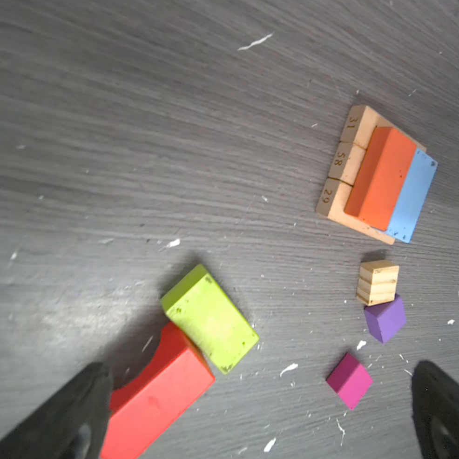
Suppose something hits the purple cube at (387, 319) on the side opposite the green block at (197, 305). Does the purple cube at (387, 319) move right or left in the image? left
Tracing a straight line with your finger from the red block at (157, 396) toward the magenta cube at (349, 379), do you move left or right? right
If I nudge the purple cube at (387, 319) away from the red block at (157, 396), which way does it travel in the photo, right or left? right
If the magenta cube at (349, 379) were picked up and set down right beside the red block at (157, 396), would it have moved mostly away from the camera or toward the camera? toward the camera
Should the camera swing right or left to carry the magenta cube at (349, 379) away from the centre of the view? left
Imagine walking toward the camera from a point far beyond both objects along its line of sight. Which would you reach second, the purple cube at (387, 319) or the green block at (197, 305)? the green block
